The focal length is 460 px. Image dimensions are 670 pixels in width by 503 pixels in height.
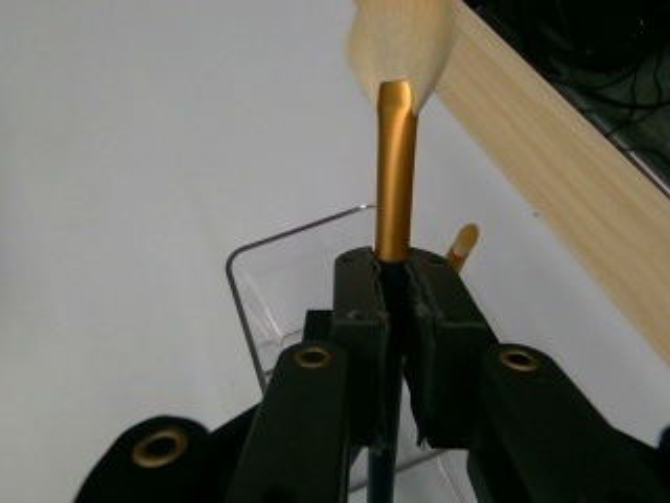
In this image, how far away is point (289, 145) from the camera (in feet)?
1.028

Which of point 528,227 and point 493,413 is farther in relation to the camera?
point 528,227

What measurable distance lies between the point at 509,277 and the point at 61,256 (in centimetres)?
27.3

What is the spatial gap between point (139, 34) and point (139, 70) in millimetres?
42

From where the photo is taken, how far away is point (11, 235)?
293 millimetres

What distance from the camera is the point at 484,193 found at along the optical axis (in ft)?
0.952

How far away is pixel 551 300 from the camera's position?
0.843ft

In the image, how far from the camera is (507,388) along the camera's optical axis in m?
0.063

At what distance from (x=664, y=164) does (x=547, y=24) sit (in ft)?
1.725

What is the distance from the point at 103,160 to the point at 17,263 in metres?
0.086

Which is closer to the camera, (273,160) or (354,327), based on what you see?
(354,327)

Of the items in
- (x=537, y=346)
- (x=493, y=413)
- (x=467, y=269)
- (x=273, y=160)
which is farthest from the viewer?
(x=273, y=160)

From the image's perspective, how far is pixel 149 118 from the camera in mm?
332

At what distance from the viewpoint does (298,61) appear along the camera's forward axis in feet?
1.149

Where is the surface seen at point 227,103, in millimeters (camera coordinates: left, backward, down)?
(79, -334, -108)

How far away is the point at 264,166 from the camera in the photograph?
1.006 ft

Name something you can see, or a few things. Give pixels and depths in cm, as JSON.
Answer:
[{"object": "makeup brush", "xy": [396, 158], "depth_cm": 9.1}]

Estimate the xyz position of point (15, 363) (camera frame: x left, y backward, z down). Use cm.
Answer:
(17.7, -25.4, 6.2)
